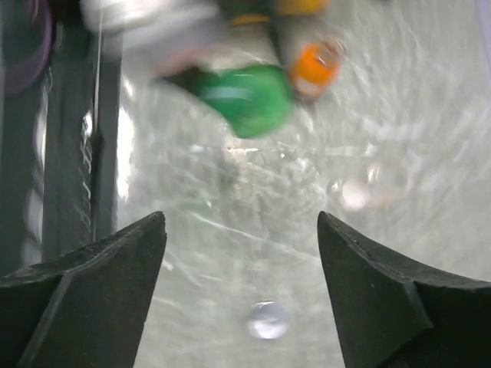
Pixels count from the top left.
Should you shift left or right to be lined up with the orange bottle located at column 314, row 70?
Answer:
Right, judging by the image.
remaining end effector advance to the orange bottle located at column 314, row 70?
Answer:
About 32.7cm, forward only.
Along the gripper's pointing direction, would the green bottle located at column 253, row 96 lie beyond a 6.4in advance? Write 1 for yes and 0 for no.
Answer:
0
